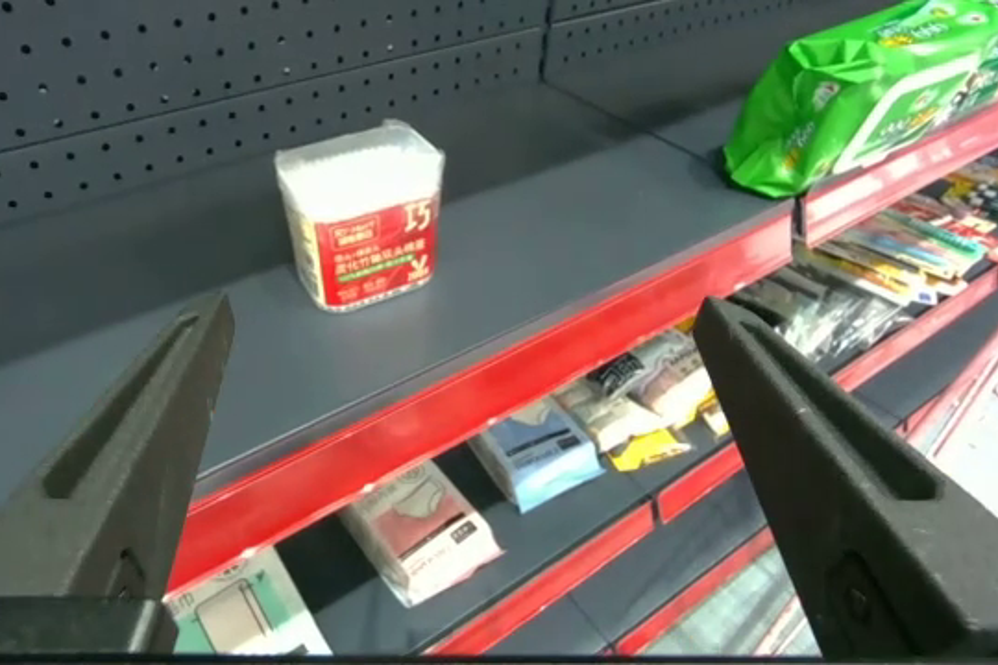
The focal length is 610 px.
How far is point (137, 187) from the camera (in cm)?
52.0
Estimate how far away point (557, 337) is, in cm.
38.2
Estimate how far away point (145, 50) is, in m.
0.473
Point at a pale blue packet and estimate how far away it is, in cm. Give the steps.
Pixel: (536, 451)
Endpoints: (493, 479), (580, 430)
Apparent span = sqrt((580 - 493)**2 + (479 - 430)**2) = 100 px
Physical span ~ 12.7 cm
Depth = focal length * physical span / apparent span = 610 * 12.7 / 100 = 77.5 cm
